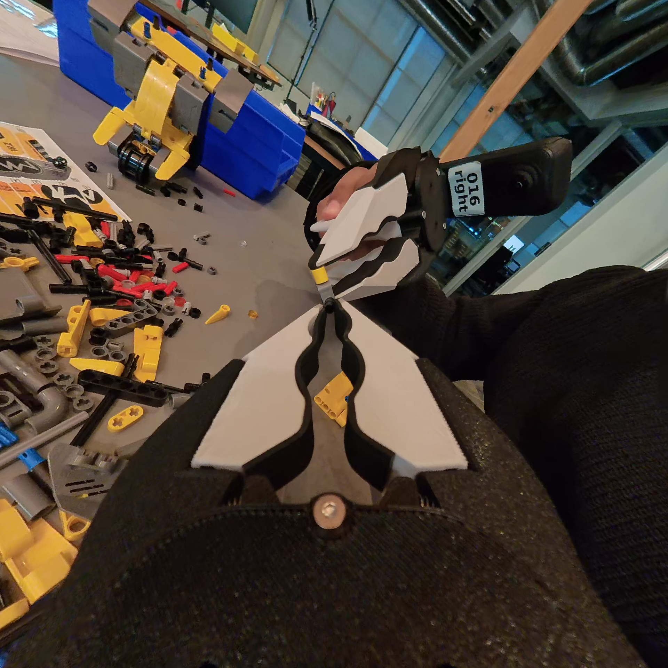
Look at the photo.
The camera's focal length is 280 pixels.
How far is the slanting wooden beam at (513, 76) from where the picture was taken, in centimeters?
Somewhere near 206.1 cm.
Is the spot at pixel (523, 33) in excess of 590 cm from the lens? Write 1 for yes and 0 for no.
0
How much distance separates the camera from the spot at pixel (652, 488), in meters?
Around 0.174 m.
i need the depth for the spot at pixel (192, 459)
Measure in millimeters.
It's about 65 mm away.
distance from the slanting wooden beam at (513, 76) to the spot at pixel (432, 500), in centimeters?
It's about 307.0 cm.
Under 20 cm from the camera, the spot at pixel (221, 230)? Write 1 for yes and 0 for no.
0
